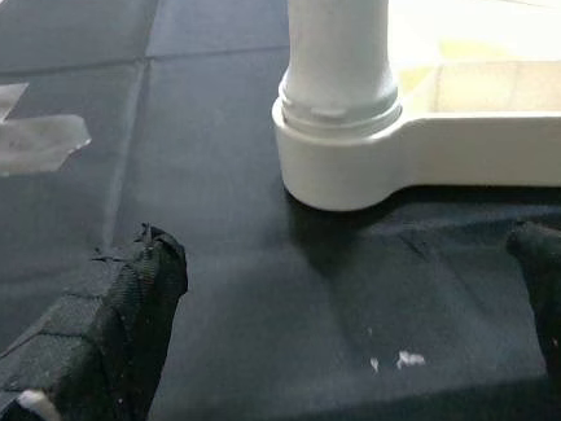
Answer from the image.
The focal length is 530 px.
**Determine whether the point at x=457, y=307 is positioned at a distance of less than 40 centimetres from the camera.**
yes

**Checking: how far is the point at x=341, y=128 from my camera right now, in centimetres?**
Looks like 21.6 centimetres.

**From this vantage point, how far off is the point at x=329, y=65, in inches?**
Around 8.1 inches.

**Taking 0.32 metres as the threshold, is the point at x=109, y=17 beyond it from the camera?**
yes

